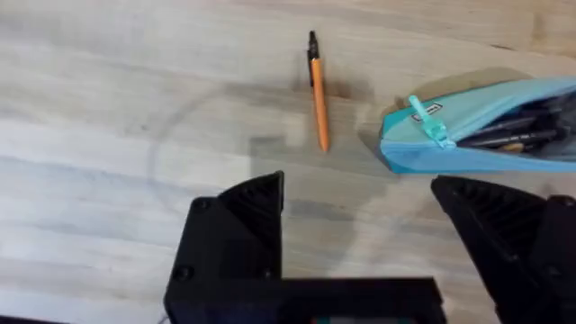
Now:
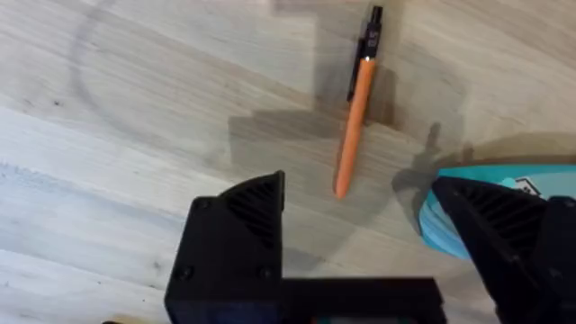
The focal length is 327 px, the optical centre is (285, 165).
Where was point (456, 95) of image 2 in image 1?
[377, 69]
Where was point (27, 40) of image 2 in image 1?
[126, 95]
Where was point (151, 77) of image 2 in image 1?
[195, 100]
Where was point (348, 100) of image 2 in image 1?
[312, 86]
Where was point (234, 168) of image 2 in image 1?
[252, 146]
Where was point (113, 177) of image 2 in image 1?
[178, 169]
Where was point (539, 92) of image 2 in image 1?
[427, 55]
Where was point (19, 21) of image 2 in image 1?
[122, 85]
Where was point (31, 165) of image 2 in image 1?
[128, 171]
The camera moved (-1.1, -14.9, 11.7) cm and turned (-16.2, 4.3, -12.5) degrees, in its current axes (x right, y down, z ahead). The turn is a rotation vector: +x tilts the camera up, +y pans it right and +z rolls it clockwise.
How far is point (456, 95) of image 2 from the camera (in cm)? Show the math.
Match in image 1: (377, 69)
Lens distortion: small
Corrected for the turn = (377, 69) rotated by (16.2, -4.3, 12.5) degrees = (392, -16)
Shift in y = -16 - 95 = -111 px
Pixels from centre = -16 - 165 = -181 px
Depth = (focal length × move down - pixels from centre × move ahead) / shift = (327 × (-14.9) - (-181) × 11.7) / (-111) = (-4872.3 - (-2117.7)) / (-111) = -2754.6 / (-111) = 24.8 cm
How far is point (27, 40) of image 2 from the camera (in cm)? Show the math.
Match in image 1: (126, 95)
Lens distortion: small
Corrected for the turn = (126, 95) rotated by (16.2, -4.3, 12.5) degrees = (105, -60)
Shift in y = -60 - 40 = -100 px
Pixels from centre = -60 - 165 = -225 px
Depth = (focal length × move down - pixels from centre × move ahead) / shift = (327 × (-14.9) - (-225) × 11.7) / (-100) = (-4872.3 - (-2632.5)) / (-100) = -2239.8 / (-100) = 22.4 cm
